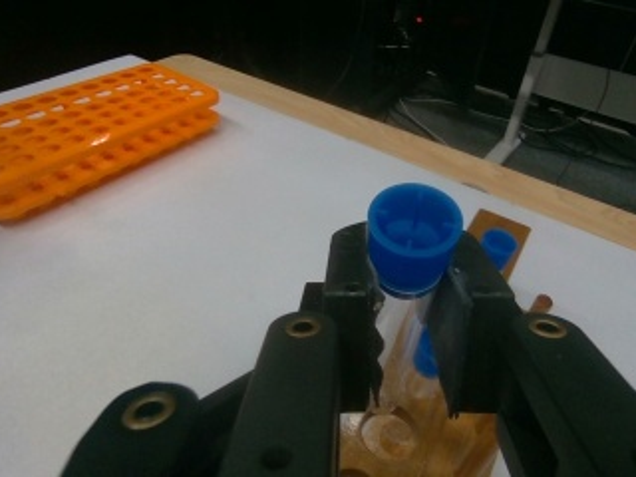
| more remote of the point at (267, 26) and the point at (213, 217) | point at (267, 26) |
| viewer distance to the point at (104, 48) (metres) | 1.26 |
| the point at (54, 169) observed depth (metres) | 0.38 |
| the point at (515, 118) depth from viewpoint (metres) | 1.61 |
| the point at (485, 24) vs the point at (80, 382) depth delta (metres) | 1.19 |
